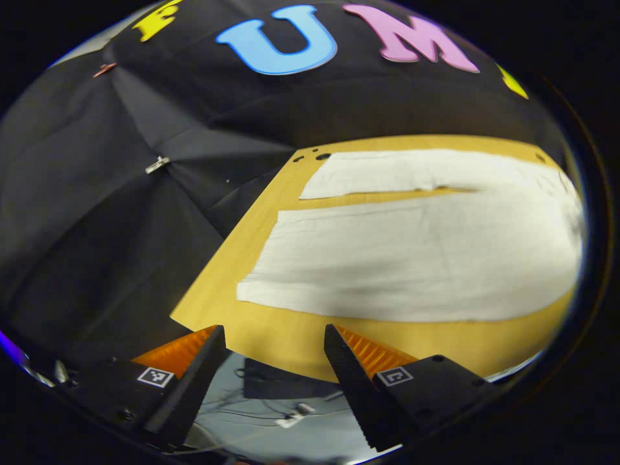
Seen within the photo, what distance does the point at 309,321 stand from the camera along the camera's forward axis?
0.24m

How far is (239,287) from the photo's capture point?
0.993ft

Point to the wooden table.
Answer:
[274,329]

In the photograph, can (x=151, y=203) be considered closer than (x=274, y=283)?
No

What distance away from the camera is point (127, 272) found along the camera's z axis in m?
0.48

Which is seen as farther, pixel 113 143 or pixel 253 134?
pixel 253 134

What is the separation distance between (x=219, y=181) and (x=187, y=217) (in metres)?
0.20

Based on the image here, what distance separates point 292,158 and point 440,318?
0.69m

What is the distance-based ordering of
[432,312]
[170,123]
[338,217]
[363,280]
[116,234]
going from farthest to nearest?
[170,123], [116,234], [338,217], [363,280], [432,312]

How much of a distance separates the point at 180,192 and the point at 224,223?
24.3 centimetres

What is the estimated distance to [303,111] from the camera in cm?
56.2

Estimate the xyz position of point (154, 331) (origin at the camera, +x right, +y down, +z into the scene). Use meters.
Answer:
(-0.574, 0.441, 0.537)

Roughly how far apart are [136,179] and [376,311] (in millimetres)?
750

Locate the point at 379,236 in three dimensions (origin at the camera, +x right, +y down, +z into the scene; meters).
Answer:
(0.109, 0.006, 0.311)

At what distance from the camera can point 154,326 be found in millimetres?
541

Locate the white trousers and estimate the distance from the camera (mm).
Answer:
[417, 252], 268 mm

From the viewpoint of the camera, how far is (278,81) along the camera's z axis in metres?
0.45

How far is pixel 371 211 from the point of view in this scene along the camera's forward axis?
13.87 inches

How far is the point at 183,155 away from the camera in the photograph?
0.59 metres
